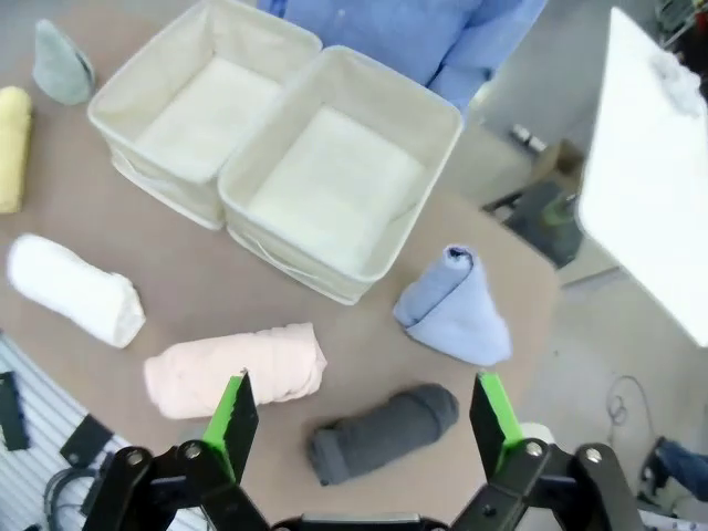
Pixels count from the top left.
Give an estimate of the distance between the surface at (590, 105) and the surface at (558, 23). [m]
0.787m

State how much farther from the camera the surface at (633, 320) is than the surface at (467, 419). [m]
1.303m

i need the depth for the surface at (558, 23)
[m]
2.313m

